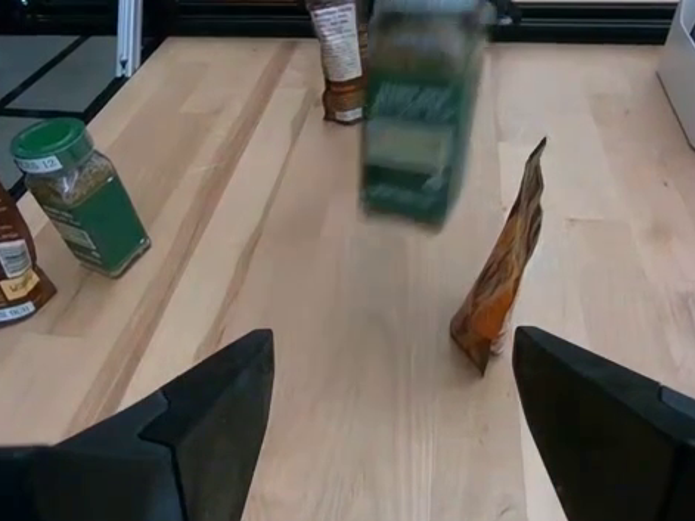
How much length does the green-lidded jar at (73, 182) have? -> approximately 11.0 cm
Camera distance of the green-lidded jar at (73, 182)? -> approximately 29.5 cm
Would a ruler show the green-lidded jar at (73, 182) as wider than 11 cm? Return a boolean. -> false
